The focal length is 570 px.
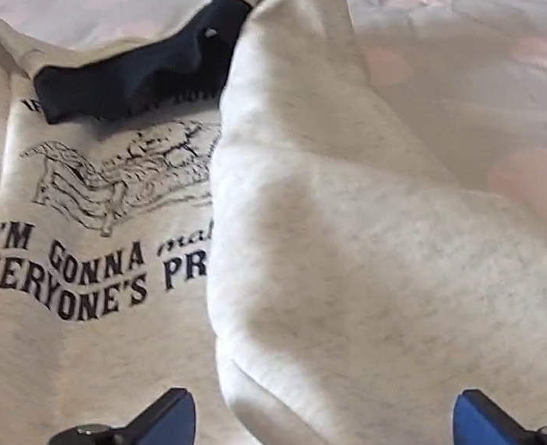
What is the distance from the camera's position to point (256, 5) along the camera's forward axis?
40.2 centimetres

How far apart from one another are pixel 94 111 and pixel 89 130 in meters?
0.015

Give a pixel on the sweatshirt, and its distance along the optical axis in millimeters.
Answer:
(337, 245), 220 millimeters

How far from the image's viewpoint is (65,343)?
0.273 metres

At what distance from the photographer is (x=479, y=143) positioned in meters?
0.348

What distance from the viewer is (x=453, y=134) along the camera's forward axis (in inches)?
14.15

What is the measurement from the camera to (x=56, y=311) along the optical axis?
28.4 cm

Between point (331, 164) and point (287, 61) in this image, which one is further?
point (287, 61)

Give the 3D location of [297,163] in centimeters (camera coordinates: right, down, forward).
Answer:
(1.0, -2.6, 25.2)

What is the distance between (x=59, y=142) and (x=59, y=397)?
18.8 cm

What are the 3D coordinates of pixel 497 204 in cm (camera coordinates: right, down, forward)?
(9.3, -0.8, 22.9)

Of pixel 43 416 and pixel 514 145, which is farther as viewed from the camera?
pixel 514 145

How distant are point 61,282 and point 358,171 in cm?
17.0

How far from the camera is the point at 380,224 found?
225mm

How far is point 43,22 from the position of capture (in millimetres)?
702

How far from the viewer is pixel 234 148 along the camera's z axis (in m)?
0.272

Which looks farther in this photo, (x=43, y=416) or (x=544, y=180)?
(x=544, y=180)

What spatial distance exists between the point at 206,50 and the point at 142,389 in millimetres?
258
